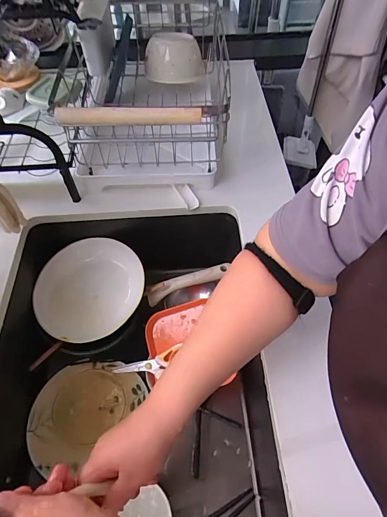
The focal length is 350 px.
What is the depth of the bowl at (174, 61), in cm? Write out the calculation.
Endpoints: (144, 62), (203, 62)
Real size ≈ 12.0 cm
Size in pixels = 203 - 144 = 59 px
Depth = focal length * real size / size in pixels = 350 * 12.0 / 59 = 71.2 cm
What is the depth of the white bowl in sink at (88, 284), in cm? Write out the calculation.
Endpoints: (33, 290), (144, 290)
Real size ≈ 19.8 cm
Size in pixels = 144 - 33 = 111 px
Depth = focal length * real size / size in pixels = 350 * 19.8 / 111 = 62.4 cm
